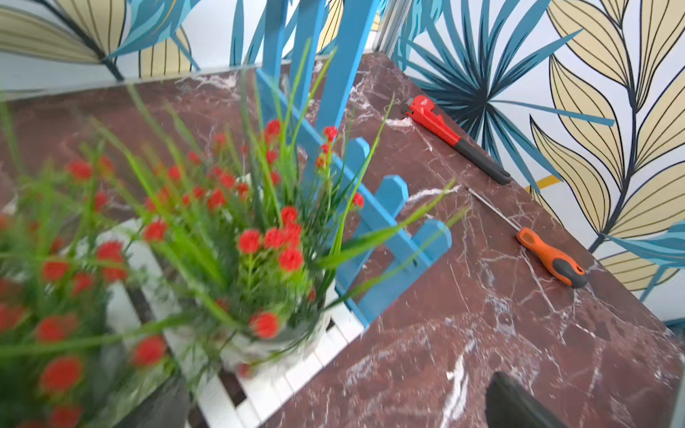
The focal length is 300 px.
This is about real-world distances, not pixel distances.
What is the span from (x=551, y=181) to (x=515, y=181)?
0.064 metres

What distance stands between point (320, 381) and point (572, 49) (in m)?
0.564

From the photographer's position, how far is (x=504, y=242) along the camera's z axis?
1.489 ft

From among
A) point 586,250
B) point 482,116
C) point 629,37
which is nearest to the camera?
point 629,37

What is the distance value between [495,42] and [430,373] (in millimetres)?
531

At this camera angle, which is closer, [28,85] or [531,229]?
[28,85]

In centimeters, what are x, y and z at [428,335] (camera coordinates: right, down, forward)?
(9.5, 12.6, 33.7)

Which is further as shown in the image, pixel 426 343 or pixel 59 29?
pixel 59 29

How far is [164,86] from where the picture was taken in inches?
16.77

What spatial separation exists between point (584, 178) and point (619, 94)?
0.127 meters

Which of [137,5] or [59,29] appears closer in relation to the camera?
[59,29]

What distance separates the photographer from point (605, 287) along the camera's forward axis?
0.465m

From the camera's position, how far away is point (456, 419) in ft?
0.975

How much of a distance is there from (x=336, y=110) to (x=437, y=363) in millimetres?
264

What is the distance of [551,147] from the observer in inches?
21.11

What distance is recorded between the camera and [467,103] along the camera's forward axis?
0.625 metres

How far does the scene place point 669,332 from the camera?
0.452m

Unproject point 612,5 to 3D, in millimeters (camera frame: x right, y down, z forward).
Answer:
(368, -267, 419)

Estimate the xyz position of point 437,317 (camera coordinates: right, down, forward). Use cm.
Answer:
(10.9, 11.2, 35.2)

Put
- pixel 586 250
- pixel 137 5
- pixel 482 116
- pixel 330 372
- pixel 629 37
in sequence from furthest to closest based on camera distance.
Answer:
pixel 482 116 → pixel 586 250 → pixel 629 37 → pixel 137 5 → pixel 330 372

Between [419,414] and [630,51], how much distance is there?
1.709 ft

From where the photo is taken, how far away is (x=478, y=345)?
13.68 inches

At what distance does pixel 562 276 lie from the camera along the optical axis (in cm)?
42.9
